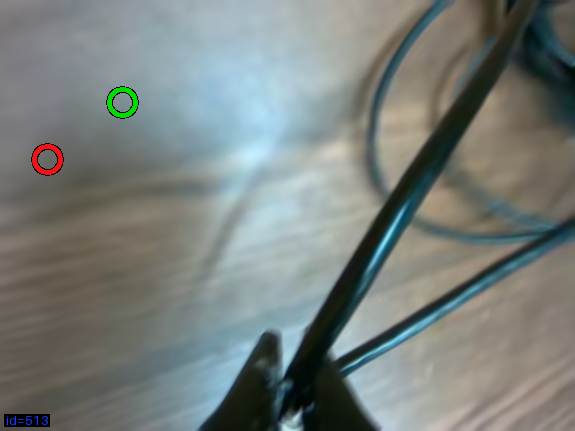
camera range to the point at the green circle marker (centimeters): 15.3
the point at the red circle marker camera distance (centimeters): 14.8
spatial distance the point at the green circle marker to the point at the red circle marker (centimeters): 3.5
